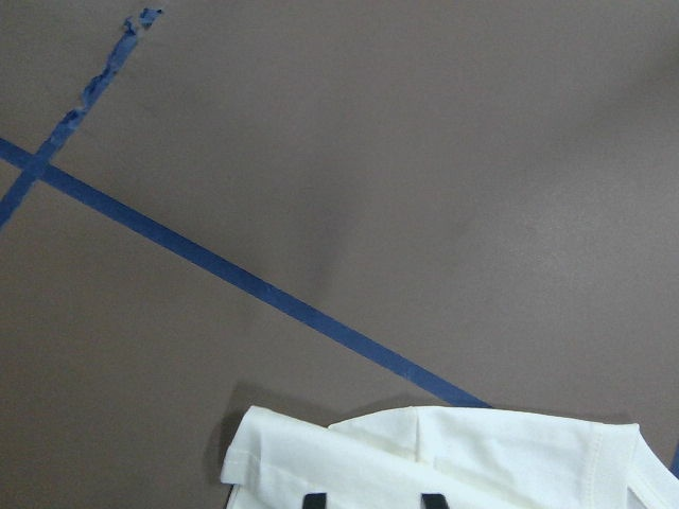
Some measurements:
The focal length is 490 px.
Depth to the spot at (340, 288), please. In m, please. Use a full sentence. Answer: In camera coordinates, the spot at (340, 288) has a depth of 0.274 m.
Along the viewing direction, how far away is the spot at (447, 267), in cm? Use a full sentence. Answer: The spot at (447, 267) has a depth from the camera of 28.4 cm.
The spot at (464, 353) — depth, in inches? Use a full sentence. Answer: The distance from the camera to the spot at (464, 353) is 10.9 in.
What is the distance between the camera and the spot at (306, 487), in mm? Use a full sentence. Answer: The distance from the camera to the spot at (306, 487) is 250 mm.
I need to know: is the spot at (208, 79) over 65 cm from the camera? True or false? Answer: false
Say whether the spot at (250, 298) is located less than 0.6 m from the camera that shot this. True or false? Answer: true
